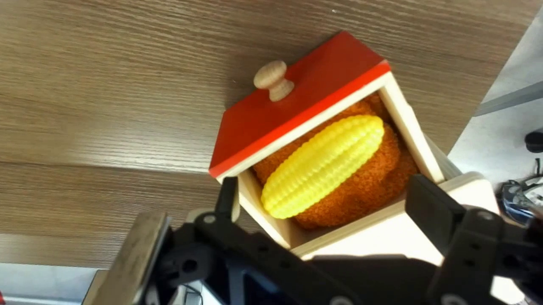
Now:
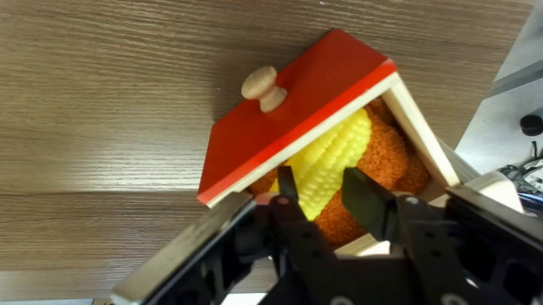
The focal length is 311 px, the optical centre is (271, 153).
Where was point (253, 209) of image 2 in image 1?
on the gripper
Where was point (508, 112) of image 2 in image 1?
[514, 128]
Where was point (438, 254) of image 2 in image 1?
on the gripper
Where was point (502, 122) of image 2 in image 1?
[507, 137]
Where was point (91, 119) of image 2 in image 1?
[118, 101]
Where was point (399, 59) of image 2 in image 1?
[401, 66]
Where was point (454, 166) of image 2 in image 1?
[440, 164]
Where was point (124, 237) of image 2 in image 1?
[136, 212]
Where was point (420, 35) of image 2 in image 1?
[421, 46]
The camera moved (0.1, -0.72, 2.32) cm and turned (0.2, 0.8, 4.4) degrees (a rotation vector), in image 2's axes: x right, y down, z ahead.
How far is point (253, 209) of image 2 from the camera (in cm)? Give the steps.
In image 1: it moves with the camera, so can't triangulate
Depth: about 12.0 cm
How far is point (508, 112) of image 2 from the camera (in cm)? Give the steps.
In image 1: (514, 128)
Lens distortion: small
Without the rotation = (514, 128) rotated by (-0.2, -0.8, -4.4) degrees = (504, 111)
Shift in x = 504 - 508 = -4 px, too small to triangulate
Depth: about 124.1 cm
